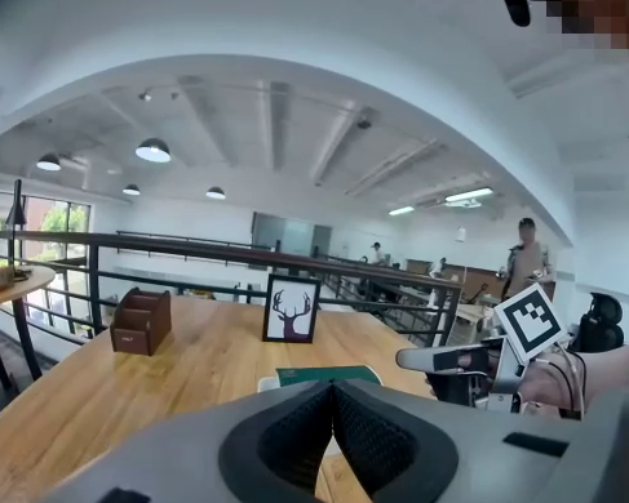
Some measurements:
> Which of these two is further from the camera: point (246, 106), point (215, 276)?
Point (215, 276)
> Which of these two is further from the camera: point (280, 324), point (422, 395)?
Point (280, 324)
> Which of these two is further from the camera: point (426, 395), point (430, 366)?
Point (426, 395)
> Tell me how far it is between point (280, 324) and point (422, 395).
About 41.7 centimeters
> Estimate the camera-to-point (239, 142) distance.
About 435.7 centimeters
